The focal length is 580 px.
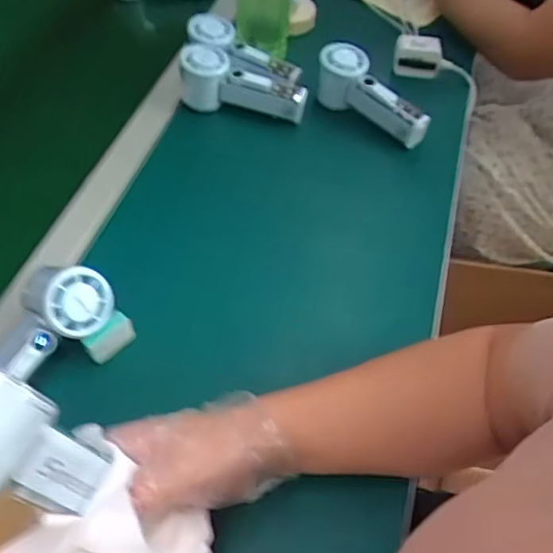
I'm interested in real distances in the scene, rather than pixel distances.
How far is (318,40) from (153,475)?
30.35 inches

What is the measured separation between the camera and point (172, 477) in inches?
13.11

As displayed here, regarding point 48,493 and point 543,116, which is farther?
point 543,116

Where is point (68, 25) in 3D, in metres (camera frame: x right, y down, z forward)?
(-0.359, -0.433, 0.998)

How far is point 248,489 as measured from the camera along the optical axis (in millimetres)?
365

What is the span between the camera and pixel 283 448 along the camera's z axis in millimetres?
362

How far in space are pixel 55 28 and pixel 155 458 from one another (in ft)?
2.993

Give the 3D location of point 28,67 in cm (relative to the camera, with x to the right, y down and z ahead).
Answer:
(-47.3, -39.8, 110.3)

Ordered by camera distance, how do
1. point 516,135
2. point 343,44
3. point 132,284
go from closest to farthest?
point 343,44 < point 132,284 < point 516,135

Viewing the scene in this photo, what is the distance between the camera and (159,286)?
2.807 ft

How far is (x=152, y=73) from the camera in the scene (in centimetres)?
105.8

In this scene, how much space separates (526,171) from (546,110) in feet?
0.314

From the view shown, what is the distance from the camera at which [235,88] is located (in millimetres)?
690

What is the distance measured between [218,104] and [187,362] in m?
0.418

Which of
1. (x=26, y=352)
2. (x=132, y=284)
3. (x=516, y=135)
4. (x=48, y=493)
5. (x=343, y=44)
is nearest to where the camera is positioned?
(x=48, y=493)

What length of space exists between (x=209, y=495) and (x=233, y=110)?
1.611ft

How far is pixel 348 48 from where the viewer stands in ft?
2.279

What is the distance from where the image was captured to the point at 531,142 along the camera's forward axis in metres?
0.937

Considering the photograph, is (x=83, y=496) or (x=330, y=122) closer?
(x=83, y=496)

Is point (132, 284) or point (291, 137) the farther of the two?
point (132, 284)

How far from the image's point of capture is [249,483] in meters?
0.362

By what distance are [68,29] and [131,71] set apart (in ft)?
0.405

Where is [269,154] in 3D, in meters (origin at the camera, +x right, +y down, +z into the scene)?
(-0.009, -0.155, 0.735)
